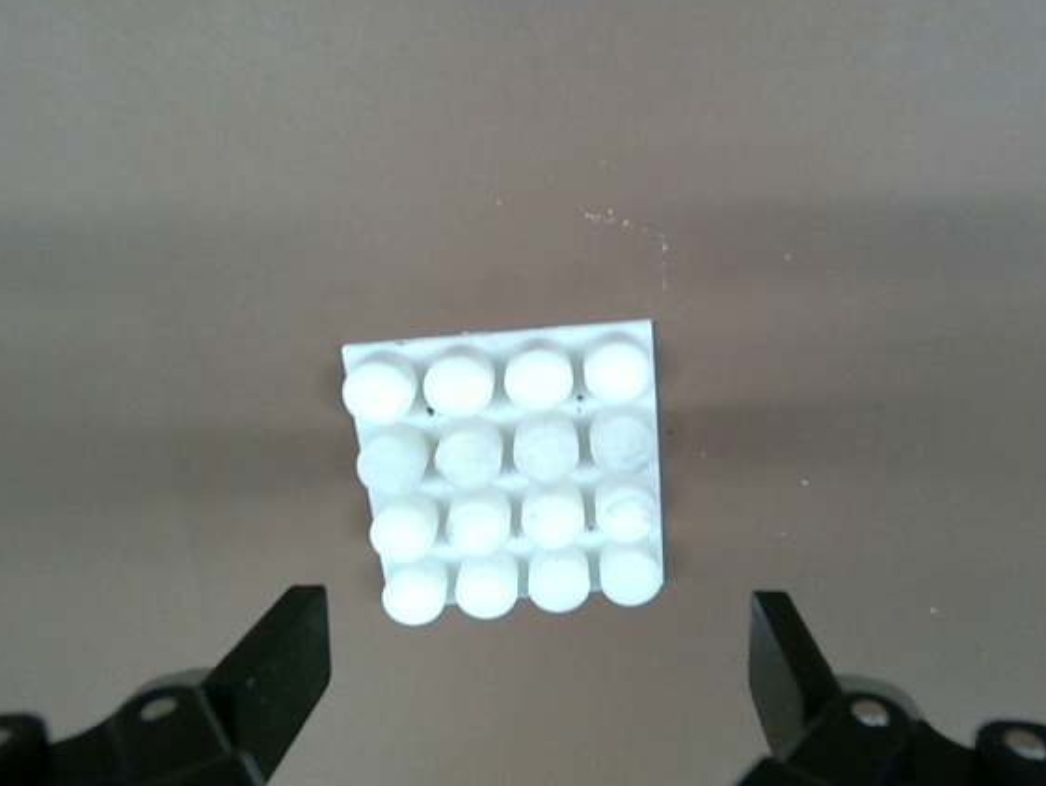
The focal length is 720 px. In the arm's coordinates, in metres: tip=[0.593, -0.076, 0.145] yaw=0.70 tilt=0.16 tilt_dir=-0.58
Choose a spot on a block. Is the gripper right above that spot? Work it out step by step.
Block: at (507, 446)
Going straight down, the gripper lands at: (546, 405)
Gap right in the picture ≈ -0.018 m
Gap up in the picture ≈ -0.025 m
Picture right, in the arm's axes = (cos(yaw), sin(yaw)) = (cos(0.70), sin(0.70)) = (0.765, 0.644)
Picture up, in the arm's axes = (-sin(yaw), cos(yaw)) = (-0.644, 0.765)
Move = gap right × picture right + gap up × picture up = -0.018 × (0.765, 0.644) + (-0.025) × (-0.644, 0.765) = (0.002, -0.031) m
Target = tip + move = (0.593, -0.076) + (0.002, -0.031) = (0.595, -0.107) m
Length of the move = √(0.002² + (-0.031)²) = 0.031 m
Lined up (within 0.02 m)? 0.031 ≥ 0.02, so no
